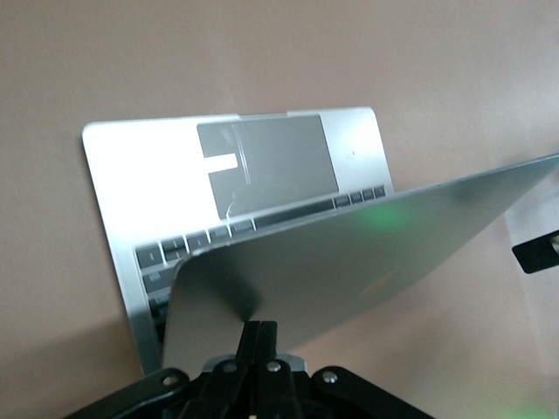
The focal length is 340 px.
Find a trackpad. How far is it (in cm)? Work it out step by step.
Position in the image: (266, 161)
Edge pixels: (258, 118), (278, 205)
Apparent size = √((278 - 258)² + (205 - 118)²) = 89 px
Physical size ≈ 8.2 cm
Depth = focal length · physical size / apparent size = 340 · 8.2 / 89 = 31.3 cm
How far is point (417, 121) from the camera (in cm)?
44.5
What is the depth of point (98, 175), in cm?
23.5
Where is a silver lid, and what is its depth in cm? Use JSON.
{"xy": [349, 253], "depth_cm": 18.8}
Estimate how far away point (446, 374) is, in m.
0.420
